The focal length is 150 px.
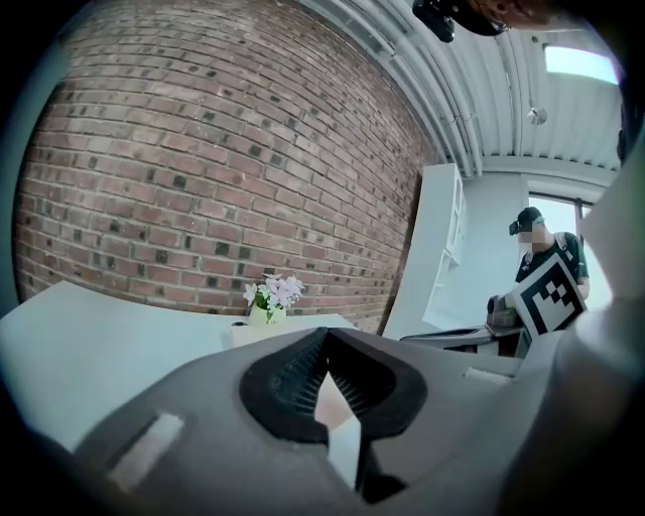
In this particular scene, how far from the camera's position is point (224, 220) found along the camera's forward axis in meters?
0.427

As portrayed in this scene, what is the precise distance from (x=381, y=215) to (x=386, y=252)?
25.8cm

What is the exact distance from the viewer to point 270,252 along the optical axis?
537 millimetres

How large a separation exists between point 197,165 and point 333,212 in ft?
1.768

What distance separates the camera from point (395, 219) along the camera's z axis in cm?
97.0

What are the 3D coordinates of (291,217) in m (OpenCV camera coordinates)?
(-0.124, -0.144, 0.558)

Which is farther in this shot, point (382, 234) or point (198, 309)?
point (382, 234)

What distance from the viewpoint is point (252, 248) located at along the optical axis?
0.497 metres

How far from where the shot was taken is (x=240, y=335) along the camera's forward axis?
1.077ft

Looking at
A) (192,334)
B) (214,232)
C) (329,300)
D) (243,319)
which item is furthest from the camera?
(329,300)

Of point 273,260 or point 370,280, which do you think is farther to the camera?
point 370,280

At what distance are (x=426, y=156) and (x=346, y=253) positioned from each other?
136.9 centimetres

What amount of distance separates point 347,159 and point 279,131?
335 millimetres

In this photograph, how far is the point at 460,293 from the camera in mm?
1372

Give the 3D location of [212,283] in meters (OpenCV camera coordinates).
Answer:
(-0.375, 0.096, 0.436)

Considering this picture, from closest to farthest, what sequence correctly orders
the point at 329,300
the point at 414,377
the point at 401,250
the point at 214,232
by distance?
1. the point at 414,377
2. the point at 214,232
3. the point at 329,300
4. the point at 401,250

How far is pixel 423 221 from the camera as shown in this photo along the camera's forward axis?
984 millimetres

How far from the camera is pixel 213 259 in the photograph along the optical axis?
16.84 inches

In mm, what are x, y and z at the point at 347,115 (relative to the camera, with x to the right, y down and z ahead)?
(113, -695, 592)

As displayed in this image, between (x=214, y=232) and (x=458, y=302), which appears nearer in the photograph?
(x=214, y=232)

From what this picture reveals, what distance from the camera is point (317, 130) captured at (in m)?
0.533

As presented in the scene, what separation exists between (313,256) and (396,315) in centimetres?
82.2

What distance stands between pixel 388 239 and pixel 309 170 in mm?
669
